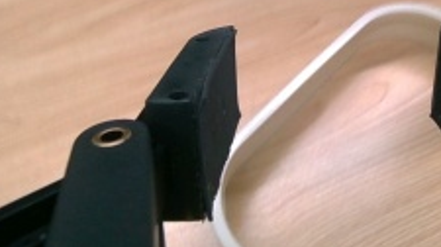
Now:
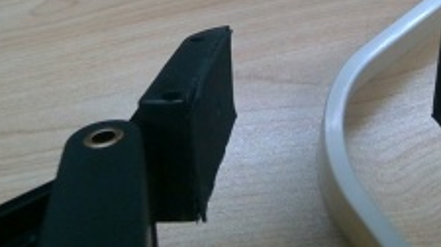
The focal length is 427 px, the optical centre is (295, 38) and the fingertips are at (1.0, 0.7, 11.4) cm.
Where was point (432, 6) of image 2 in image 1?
[300, 82]
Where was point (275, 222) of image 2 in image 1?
out of view
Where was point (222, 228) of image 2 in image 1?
out of view
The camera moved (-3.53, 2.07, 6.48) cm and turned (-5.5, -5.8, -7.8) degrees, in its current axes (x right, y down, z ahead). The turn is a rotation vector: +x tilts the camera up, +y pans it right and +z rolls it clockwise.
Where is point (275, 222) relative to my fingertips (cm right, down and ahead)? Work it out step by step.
Match in image 1: out of view, so can't triangulate
Depth ≈ 14.3 cm
Right of the camera = (x - centre x) * depth / focal length = (275 - 295) * 14.3 / 427 = -0.7 cm
Down from the camera = (y - centre y) * depth / focal length = (222 - 38) * 14.3 / 427 = 6.2 cm
From the fingertips = (right, down, depth) - fingertips = (-0.7, 6.2, 14.3) - (1.0, 0.7, 11.4) = (-1.7, 5.5, 2.9) cm
Between the fingers? no
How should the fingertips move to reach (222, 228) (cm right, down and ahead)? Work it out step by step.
Match in image 1: out of view, so can't triangulate
Depth ≈ 14.2 cm
Right of the camera = (x - centre x) * depth / focal length = (222 - 295) * 14.2 / 427 = -2.4 cm
Down from the camera = (y - centre y) * depth / focal length = (228 - 38) * 14.2 / 427 = 6.3 cm
From the fingertips = (right, down, depth) - fingertips = (-2.4, 6.3, 14.2) - (1.0, 0.7, 11.4) = (-3.4, 5.6, 2.8) cm
Between the fingers? no
